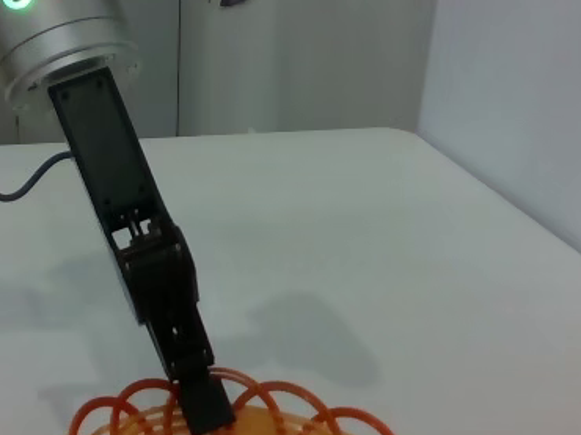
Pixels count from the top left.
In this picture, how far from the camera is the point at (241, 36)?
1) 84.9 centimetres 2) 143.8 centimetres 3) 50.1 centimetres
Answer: 2)
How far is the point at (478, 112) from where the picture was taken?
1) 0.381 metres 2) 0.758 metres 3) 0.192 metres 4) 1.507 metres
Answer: 2)
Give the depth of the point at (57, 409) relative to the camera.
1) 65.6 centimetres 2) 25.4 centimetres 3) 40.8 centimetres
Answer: 3)
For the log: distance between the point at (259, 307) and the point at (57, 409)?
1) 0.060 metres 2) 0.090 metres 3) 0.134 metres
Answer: 3)
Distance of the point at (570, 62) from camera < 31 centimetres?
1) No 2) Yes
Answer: 1)
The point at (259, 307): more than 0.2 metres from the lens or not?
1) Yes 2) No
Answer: 1)
